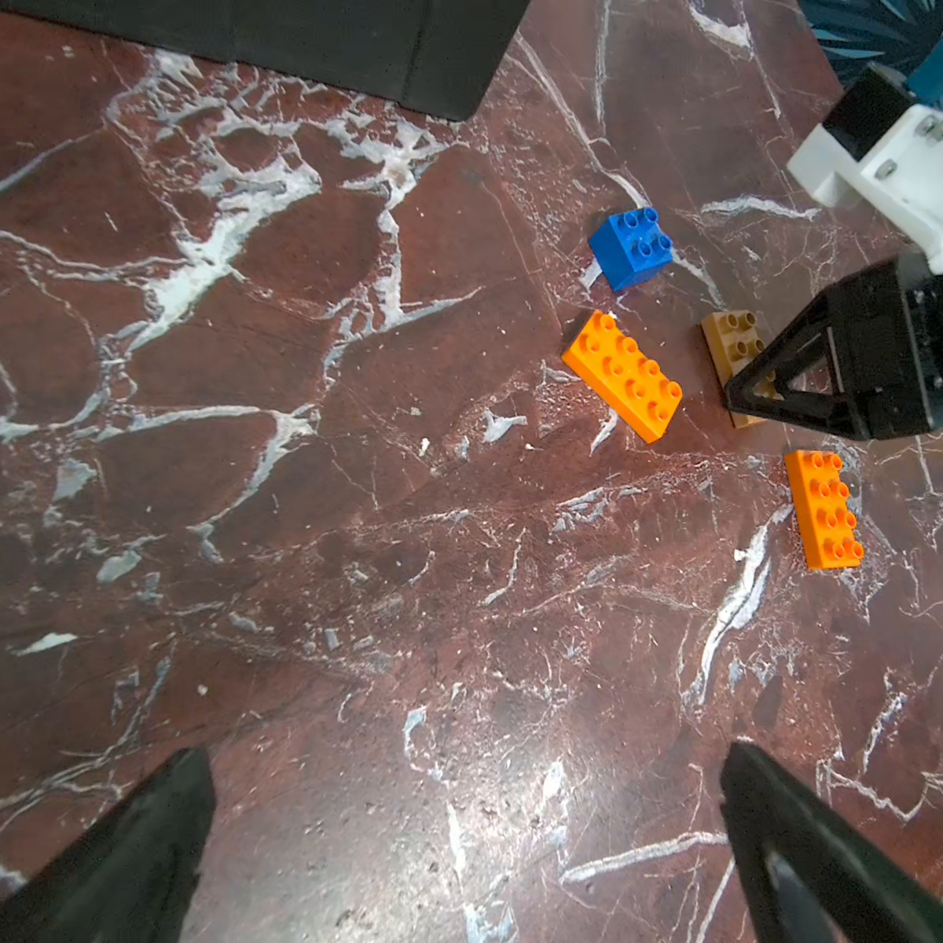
- Give me the depth of the orange oblong brick at pixel (626, 378). Measure in metres.
- 0.270 metres
- Estimate how far the orange oblong brick at pixel (626, 378) sits to the left or right of the gripper tips. Measure in metres.
- Right: 0.083 metres
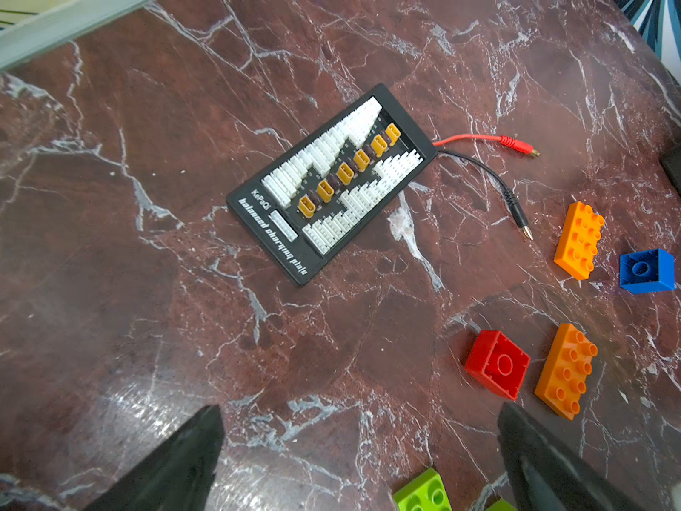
- Give me the depth of the orange oblong brick at pixel (560, 387). Measure in metres.
- 0.219 metres
- Estimate how far the orange oblong brick at pixel (560, 387) sits to the left or right of the gripper tips. Measure in metres.
- Right: 0.155 metres
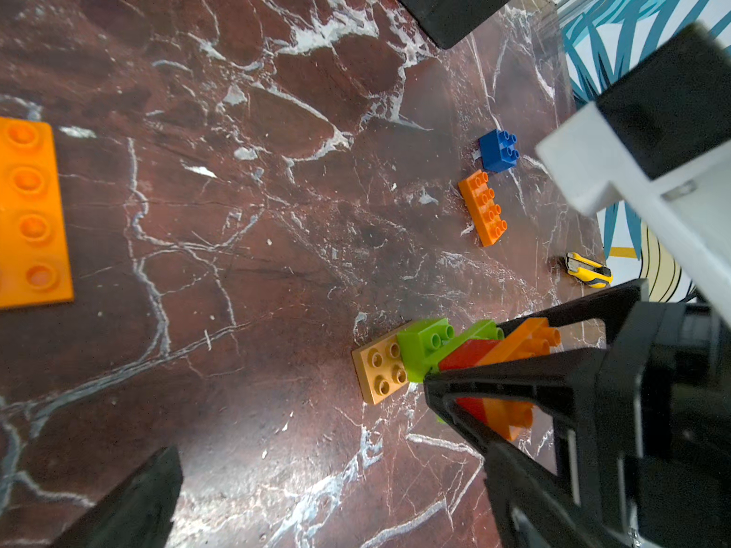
- Give me the depth of the small blue brick at pixel (499, 157). Measure in metres.
- 0.317 metres
- Estimate how far the small blue brick at pixel (499, 157) sits to the left or right of the gripper tips. Measure in metres.
- Right: 0.170 metres
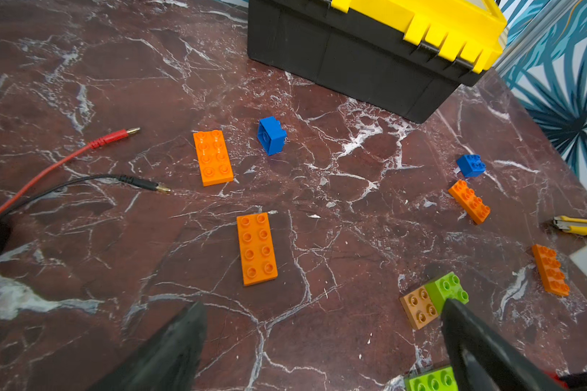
- Give me the depth of the orange oblong brick at pixel (470, 201). Measure in metres.
- 0.381 metres
- Estimate how far the lime green lego brick at pixel (443, 288) sits to the left or right of the gripper tips. Measure in metres.
- Right: 0.131 metres
